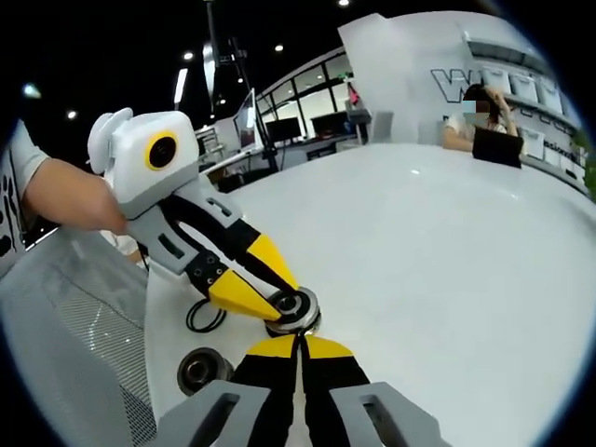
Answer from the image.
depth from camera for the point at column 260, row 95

roughly 3.468m

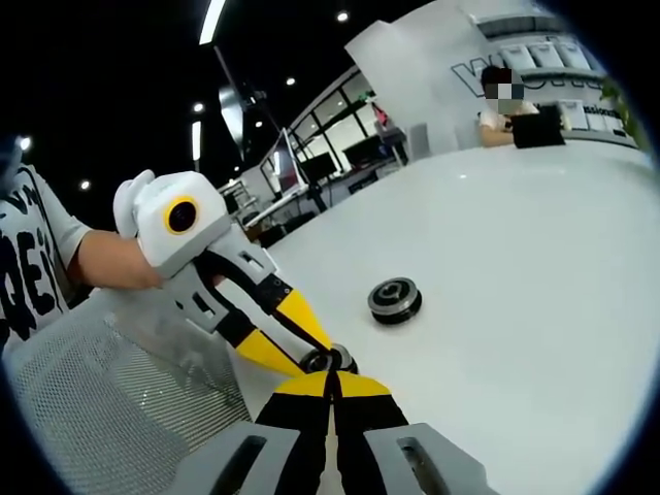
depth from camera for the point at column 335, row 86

roughly 2.601m

